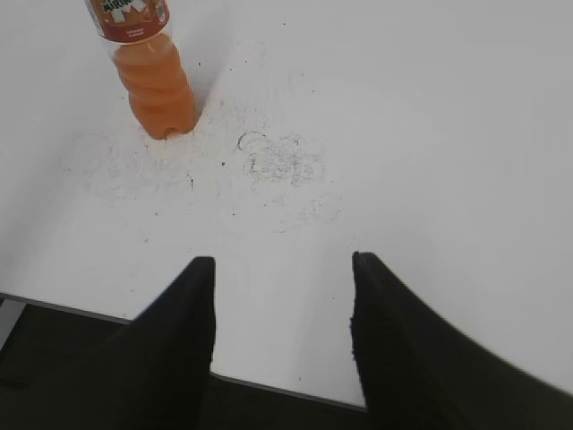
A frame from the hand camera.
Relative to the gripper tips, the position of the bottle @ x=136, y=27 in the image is higher.
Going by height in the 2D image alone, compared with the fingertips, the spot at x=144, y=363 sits lower.
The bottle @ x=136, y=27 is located 0.27 meters from the end effector's fingertips.
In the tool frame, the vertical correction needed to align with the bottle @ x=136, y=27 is 0.05 meters up.
